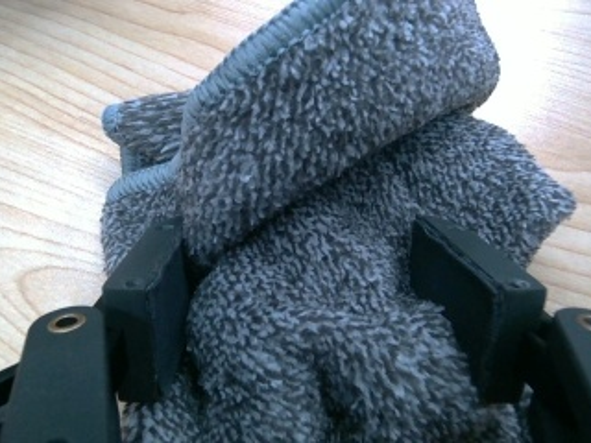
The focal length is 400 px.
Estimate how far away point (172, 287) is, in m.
0.075
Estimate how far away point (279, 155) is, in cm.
7.6
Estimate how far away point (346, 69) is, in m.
0.074
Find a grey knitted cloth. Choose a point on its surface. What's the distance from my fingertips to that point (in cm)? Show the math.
Where the fingertips would meet: pixel (302, 252), depth ≈ 11.2 cm
Grey knitted cloth: pixel (324, 143), depth ≈ 7.7 cm
Ahead = object depth - fingertip depth = 7.7 - 11.2 = -3.5 cm
Right of the fingertips ≈ 0.1 cm
Down from the fingertips ≈ -2.4 cm
Total distance = √(ahead² + right² + down²) = √((-3.5)² + 0.1² + (-2.4)²) = 4.2 cm
